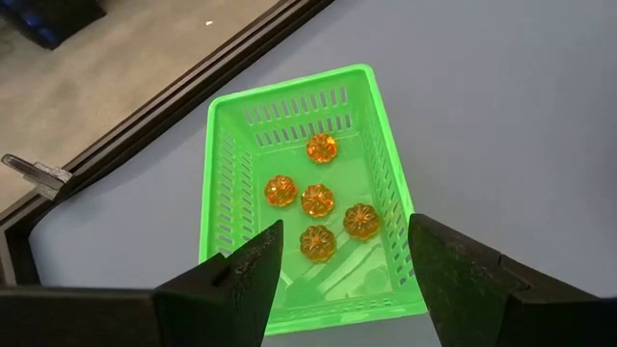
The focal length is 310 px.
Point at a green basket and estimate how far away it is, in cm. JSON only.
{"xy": [224, 145], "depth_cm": 21.6}
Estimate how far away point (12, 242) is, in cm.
25.8
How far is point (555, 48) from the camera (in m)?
0.256
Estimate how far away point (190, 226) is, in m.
0.245
